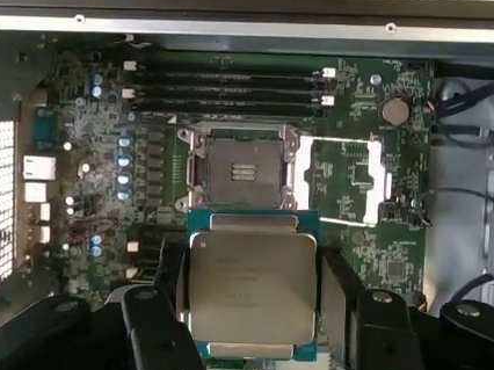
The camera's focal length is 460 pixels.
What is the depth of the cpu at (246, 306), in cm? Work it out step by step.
Actual size ~ 4.9 cm
Endpoints: (246, 358), (248, 213)
Apparent size = sqrt((248 - 246)**2 + (358 - 213)**2) = 145 px
Depth = focal length * actual size / apparent size = 460 * 4.9 / 145 = 15.5 cm
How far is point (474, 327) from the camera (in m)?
0.100
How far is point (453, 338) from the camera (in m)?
0.104
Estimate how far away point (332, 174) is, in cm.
35.4
